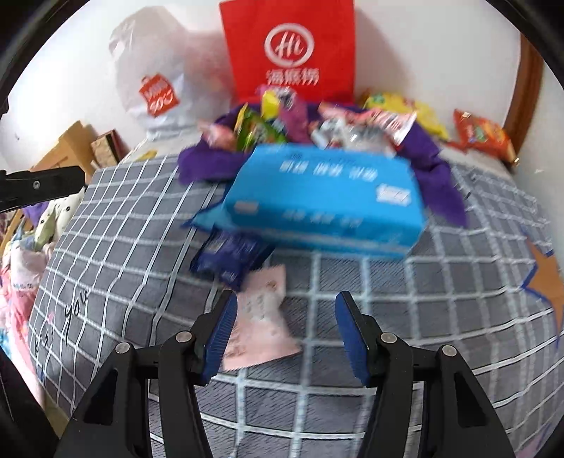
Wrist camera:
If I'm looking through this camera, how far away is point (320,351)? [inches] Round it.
5 in or so.
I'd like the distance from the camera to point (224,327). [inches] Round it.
Estimated at 3 in.
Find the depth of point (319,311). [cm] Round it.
Its depth is about 16 cm.
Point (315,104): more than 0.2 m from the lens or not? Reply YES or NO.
YES
